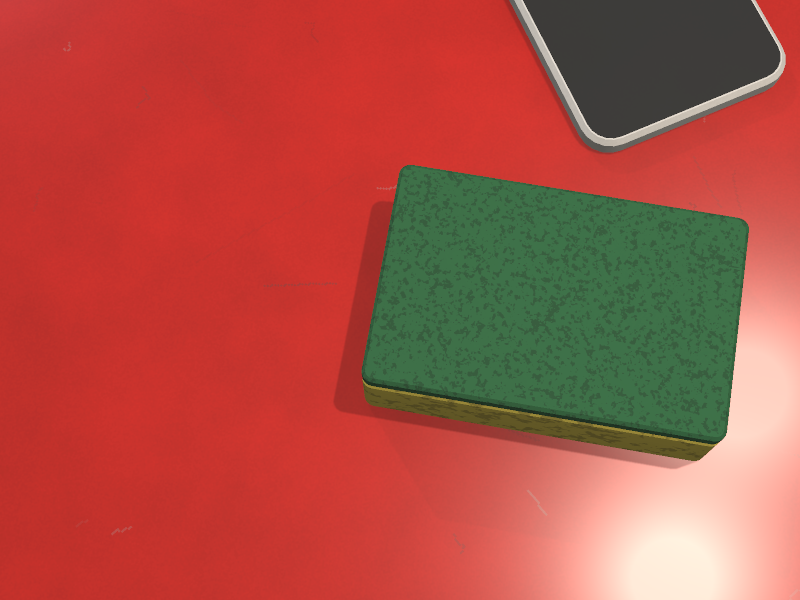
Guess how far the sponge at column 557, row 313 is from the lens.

382 mm

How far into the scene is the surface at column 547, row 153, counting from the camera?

431 mm

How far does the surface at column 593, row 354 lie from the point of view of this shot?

378 mm

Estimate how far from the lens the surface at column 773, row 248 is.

421 mm

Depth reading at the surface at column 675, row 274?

385 mm

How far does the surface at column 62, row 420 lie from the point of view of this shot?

406 mm

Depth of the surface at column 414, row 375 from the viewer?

377 mm

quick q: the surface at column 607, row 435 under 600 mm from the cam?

yes

